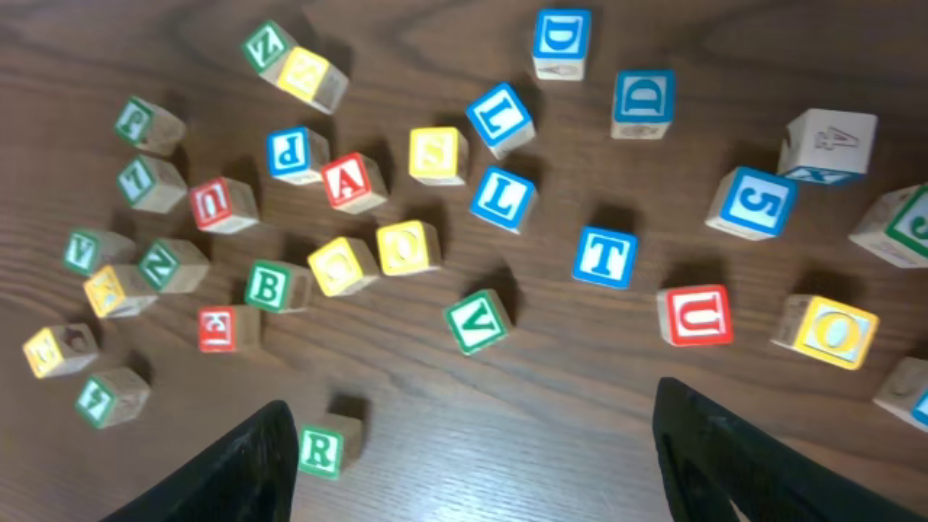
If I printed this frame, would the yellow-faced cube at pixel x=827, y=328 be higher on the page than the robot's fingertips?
yes
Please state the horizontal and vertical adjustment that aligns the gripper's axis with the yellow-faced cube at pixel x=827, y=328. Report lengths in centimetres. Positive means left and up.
(-18.4, -5.8)
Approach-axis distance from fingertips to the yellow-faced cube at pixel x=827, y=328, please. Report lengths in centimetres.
12.8
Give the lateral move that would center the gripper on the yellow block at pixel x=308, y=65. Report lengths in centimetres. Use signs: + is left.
10.4
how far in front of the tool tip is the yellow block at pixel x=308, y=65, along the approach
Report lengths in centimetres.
26.8
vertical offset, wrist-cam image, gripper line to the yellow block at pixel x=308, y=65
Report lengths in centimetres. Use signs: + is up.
5.8
